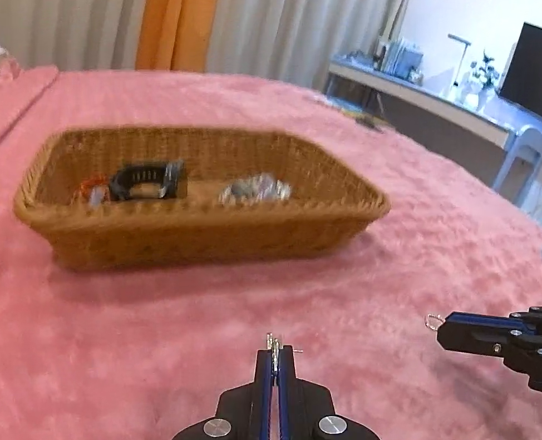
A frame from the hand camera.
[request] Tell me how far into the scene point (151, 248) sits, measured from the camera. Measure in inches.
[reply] 8.5 in
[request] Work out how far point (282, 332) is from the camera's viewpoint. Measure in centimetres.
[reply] 20.7 cm
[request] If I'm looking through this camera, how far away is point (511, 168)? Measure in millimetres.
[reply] 1590 mm
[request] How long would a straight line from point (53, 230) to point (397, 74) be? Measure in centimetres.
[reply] 244.4 cm
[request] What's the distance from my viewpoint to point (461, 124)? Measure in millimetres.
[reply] 1400 mm
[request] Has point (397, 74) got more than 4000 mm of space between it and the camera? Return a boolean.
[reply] false
